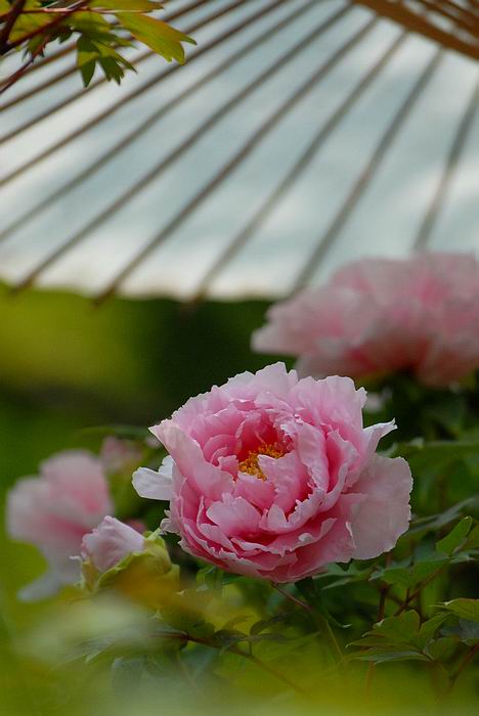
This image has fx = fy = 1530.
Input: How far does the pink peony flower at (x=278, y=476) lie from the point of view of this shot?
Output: 0.899m
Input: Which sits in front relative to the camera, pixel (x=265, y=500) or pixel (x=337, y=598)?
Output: Pixel (x=265, y=500)
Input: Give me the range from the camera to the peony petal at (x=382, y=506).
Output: 0.893m
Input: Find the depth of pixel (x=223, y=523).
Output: 0.887m
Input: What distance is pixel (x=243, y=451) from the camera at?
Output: 0.941m
